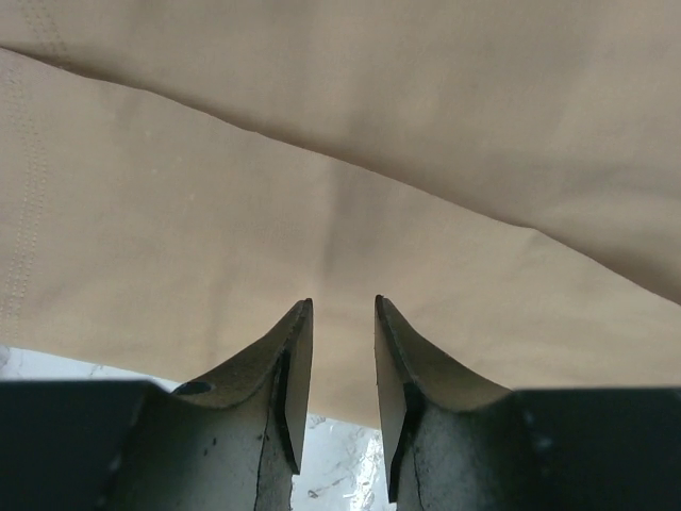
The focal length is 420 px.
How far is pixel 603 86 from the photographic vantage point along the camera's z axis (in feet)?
0.534

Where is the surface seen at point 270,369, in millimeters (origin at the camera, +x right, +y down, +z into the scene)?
(-16, 23, 85)

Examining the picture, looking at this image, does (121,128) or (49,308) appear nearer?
(121,128)

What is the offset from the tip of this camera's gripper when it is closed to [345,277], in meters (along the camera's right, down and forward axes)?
(0.001, -0.009, 0.044)

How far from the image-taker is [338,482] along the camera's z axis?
0.235m

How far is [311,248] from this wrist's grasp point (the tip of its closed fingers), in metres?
0.044

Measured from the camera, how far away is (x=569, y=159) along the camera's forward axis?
0.562ft

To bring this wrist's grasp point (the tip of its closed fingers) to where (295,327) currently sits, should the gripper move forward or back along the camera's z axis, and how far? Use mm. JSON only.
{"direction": "back", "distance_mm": 35}

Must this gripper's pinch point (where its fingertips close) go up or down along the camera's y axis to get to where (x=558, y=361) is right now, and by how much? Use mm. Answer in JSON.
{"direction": "down", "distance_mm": 34}

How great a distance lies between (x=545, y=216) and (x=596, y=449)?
16.6cm

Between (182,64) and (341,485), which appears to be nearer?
(182,64)

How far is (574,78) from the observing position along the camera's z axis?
0.162 metres

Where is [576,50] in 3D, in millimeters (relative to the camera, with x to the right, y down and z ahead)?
(88, -79, 158)

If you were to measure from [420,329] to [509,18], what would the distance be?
0.445 ft

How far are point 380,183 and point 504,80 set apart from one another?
0.205 ft

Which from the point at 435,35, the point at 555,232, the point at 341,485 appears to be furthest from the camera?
the point at 341,485

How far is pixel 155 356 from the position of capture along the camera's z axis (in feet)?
0.677

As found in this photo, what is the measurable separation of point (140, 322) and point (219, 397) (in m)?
0.153

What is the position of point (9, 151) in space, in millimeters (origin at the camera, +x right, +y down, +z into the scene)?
(-139, -43, 170)

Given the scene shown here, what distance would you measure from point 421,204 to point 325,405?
0.116m

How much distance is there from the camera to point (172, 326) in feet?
0.657

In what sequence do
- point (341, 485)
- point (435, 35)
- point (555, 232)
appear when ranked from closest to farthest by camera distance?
point (435, 35), point (555, 232), point (341, 485)

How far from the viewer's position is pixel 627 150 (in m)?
0.171

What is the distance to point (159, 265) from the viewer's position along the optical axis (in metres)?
0.185

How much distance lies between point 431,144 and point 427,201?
0.077 feet

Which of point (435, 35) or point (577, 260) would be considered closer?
point (435, 35)

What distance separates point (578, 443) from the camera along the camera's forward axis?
31 mm
